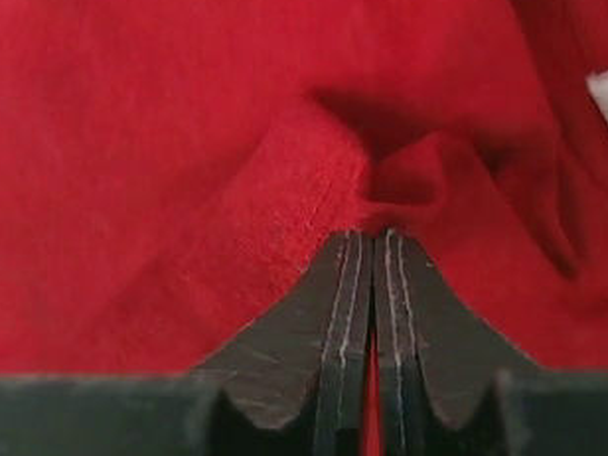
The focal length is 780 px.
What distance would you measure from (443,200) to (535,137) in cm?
2.5

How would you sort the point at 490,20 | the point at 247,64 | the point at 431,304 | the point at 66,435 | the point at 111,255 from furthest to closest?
1. the point at 111,255
2. the point at 247,64
3. the point at 490,20
4. the point at 431,304
5. the point at 66,435

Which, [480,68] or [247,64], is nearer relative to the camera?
[480,68]

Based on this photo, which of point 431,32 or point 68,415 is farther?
point 431,32

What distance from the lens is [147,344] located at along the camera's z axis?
0.798 ft

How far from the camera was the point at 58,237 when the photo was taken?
9.68 inches

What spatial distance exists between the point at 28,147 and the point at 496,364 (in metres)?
0.19

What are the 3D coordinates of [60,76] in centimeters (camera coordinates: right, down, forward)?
(-6.7, -4.2, 21.8)

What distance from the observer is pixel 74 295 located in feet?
0.83

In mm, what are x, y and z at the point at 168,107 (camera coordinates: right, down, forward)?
(-35, -32, 207)

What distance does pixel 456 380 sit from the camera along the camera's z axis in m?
0.08

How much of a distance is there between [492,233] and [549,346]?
3.3 cm

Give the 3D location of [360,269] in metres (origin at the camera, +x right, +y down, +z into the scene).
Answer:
(0.009, 0.006, 0.120)

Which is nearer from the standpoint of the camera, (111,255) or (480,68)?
(480,68)

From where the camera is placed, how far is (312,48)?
18.1 centimetres

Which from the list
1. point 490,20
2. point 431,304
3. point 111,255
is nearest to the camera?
point 431,304

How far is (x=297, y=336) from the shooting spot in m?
0.09

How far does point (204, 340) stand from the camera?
0.23 metres

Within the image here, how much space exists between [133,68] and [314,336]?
0.14 metres

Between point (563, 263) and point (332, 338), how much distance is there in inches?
3.99

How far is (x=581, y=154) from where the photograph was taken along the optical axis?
171mm

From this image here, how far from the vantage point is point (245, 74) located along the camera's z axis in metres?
0.19

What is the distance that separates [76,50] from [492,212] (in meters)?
0.12
